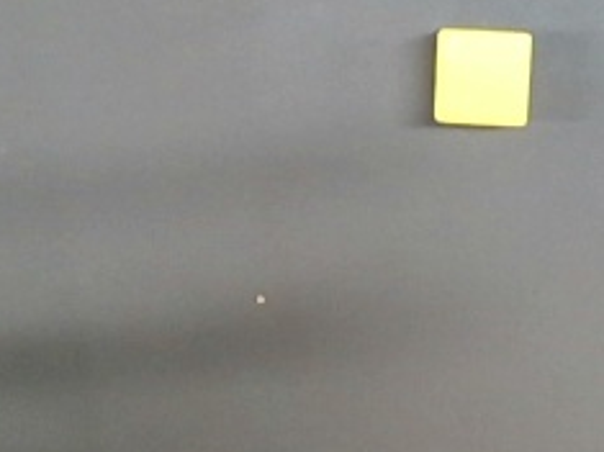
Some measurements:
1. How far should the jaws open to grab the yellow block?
roughly 2.0 inches
